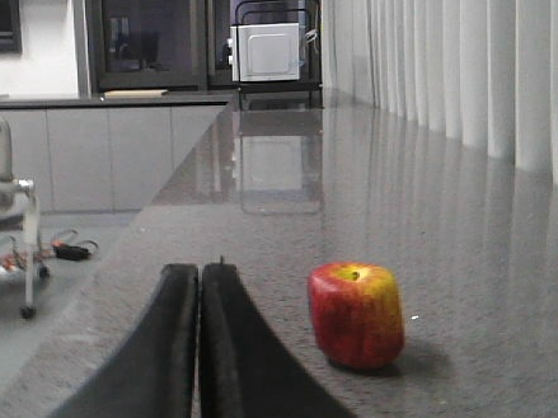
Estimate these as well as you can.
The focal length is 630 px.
(1) What forward advance puts the fingertips level with the apple?
Solution: 25.0 cm.
(2) Quick one: lateral offset from the jaws to the apple?
Solution: Right: 10.5 cm.
(3) What is the up/down distance the TCP must travel in the tool frame to align with the apple?
Solution: Down: 18.0 cm.
